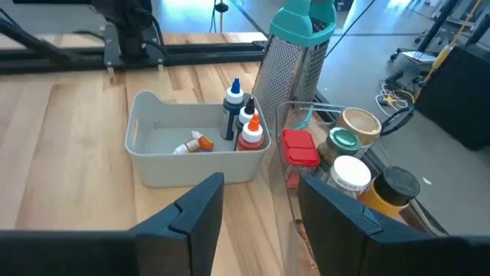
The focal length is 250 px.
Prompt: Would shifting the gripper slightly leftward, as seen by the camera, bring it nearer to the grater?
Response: no

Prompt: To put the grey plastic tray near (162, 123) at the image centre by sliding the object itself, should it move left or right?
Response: right

